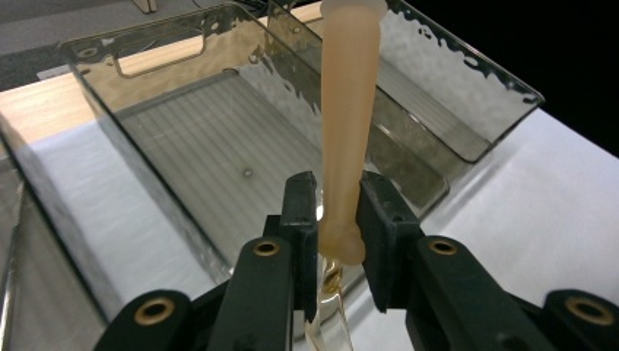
> Is the spot at (429, 290) nearer to the camera than the spot at (434, 46), or the other way round?
The spot at (429, 290), by the look of it.
> Between the spot at (98, 155) and the spot at (343, 136), what's closest to the camera?
The spot at (343, 136) is closest.
> Order the spot at (41, 65) and the spot at (67, 108) by distance to the camera: which is closest?
Should be the spot at (67, 108).
> Compute the depth of the spot at (237, 75) in camera coordinates. (in millimetres)
Approximately 354 mm.
> How far would I have to move to get from the spot at (434, 46) to the spot at (98, 155) in a straight line? (in millimetres)
Approximately 367 mm.
